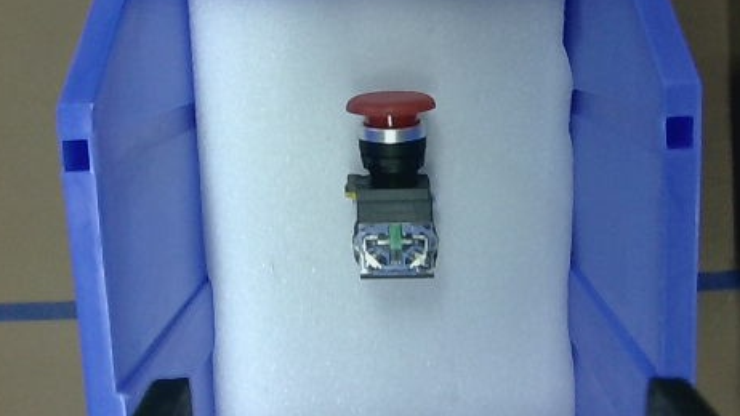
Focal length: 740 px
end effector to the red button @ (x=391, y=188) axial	16 centimetres.
